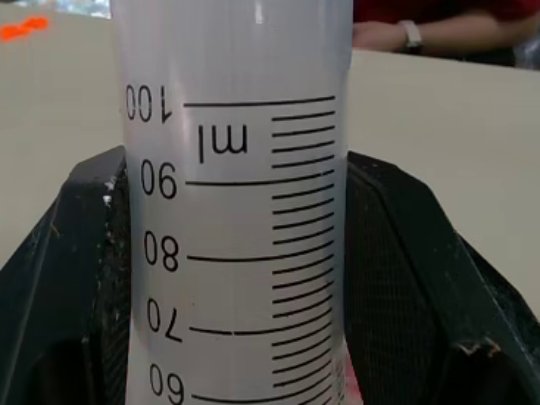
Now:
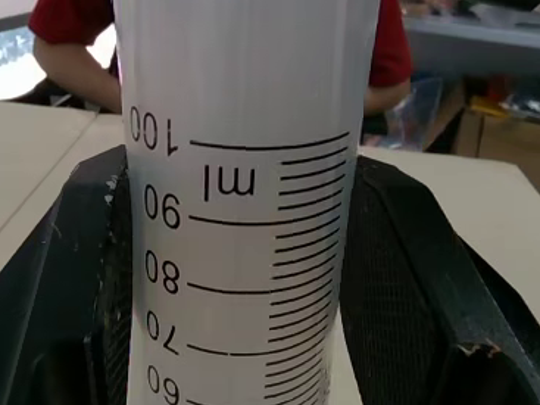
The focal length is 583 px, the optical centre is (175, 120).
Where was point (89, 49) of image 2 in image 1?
out of view
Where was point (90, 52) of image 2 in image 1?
out of view
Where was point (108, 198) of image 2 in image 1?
on the gripper
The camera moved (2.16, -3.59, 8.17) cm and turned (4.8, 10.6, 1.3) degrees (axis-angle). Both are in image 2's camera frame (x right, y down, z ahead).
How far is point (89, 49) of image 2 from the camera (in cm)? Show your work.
Same point in image 1: out of view, so can't triangulate
Estimated depth ≈ 91.4 cm
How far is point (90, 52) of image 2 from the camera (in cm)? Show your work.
Same point in image 1: out of view, so can't triangulate
Estimated depth ≈ 91.0 cm
